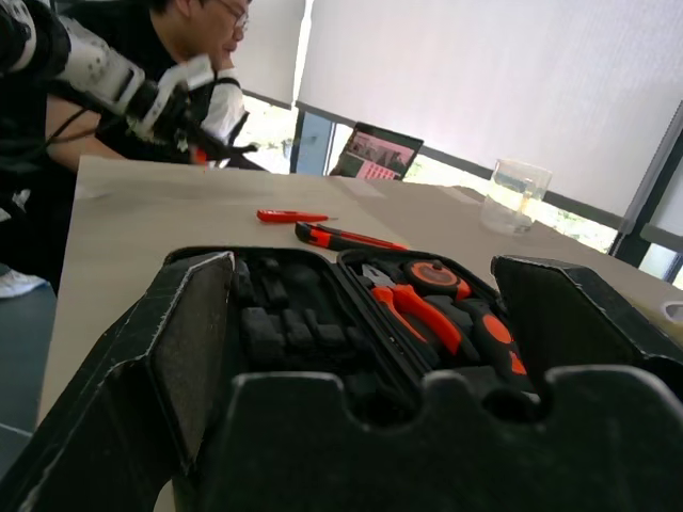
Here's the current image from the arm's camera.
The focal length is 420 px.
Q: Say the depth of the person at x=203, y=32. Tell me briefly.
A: It's about 859 mm away.
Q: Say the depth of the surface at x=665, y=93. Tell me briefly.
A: It's about 799 mm away.
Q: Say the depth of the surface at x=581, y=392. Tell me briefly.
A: It's about 46 mm away.
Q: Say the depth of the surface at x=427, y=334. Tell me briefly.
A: It's about 321 mm away.
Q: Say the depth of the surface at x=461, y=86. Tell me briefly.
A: It's about 1133 mm away.
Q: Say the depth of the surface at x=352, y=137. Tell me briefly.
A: It's about 1288 mm away.
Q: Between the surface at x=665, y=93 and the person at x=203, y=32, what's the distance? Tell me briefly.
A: I'd say 911 mm.
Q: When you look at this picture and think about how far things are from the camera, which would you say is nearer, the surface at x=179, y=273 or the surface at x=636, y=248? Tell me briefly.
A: That's the surface at x=179, y=273.
